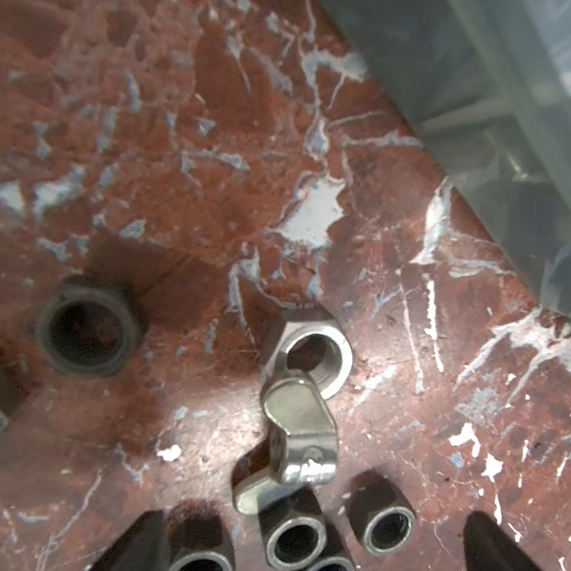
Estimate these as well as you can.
In this image, the closer of the wing nut at x=290, y=445 and the dark hex nut at x=88, y=329 to the gripper's fingertips is the wing nut.
direction to move the dark hex nut at x=88, y=329 to reach the organizer box at x=570, y=219, left or right: right
Considering only the image's vertical axis, the way the organizer box at x=570, y=219 lies from the wing nut at x=290, y=445 is up.
